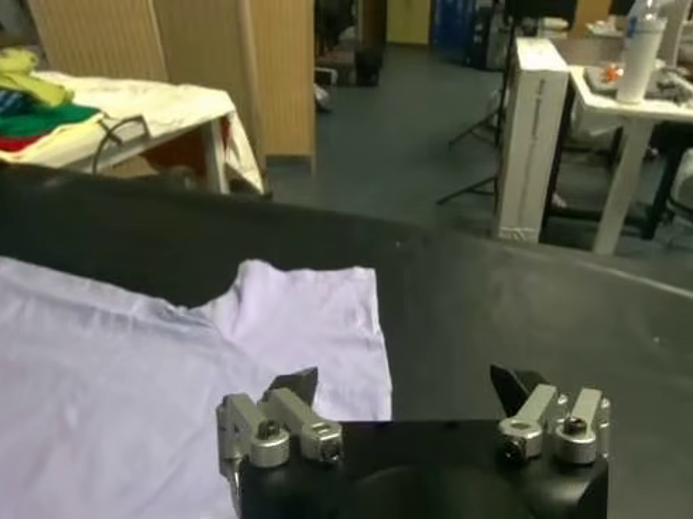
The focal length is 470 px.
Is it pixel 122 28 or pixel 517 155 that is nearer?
pixel 517 155

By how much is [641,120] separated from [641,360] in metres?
1.057

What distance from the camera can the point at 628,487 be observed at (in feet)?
0.953

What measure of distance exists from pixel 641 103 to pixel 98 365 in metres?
1.287

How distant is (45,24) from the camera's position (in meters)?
2.144

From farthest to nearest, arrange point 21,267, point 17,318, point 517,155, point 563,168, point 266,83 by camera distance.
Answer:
point 563,168 > point 266,83 > point 517,155 > point 21,267 > point 17,318

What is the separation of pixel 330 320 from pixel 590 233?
2186 mm

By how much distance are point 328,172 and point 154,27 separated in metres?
1.156

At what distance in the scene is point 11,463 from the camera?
1.064 feet

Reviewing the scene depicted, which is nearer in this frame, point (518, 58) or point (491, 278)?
point (491, 278)

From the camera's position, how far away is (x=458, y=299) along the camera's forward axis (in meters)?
0.465

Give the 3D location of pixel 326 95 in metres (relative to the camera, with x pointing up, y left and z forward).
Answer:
(1.504, 0.173, 4.299)

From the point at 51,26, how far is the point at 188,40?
0.568 meters

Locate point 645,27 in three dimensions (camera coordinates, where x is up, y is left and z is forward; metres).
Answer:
(0.545, -0.702, 1.034)

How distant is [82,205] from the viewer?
2.189 feet

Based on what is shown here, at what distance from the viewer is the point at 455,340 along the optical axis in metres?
0.416

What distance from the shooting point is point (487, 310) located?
0.448 m

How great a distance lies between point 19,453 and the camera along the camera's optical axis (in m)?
0.330

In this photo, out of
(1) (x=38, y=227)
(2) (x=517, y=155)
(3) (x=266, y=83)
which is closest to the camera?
(1) (x=38, y=227)

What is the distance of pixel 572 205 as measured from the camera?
245.9cm

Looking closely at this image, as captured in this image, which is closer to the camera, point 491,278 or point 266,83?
point 491,278

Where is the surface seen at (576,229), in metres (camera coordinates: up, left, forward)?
(0.154, -1.167, 2.264)

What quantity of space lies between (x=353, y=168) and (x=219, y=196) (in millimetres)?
2321
